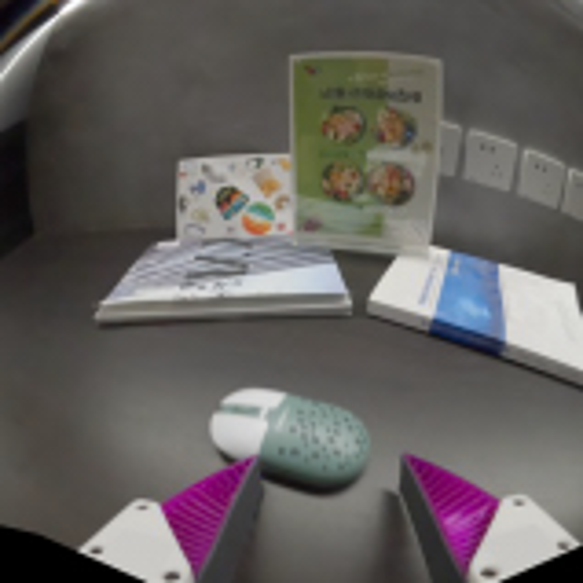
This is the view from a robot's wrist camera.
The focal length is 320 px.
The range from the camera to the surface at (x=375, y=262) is 48.3 centimetres.
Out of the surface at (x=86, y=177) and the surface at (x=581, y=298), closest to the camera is the surface at (x=581, y=298).
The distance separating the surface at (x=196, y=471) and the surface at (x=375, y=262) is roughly 39.4 centimetres.
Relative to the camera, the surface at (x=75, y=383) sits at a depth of 24.7 centimetres.
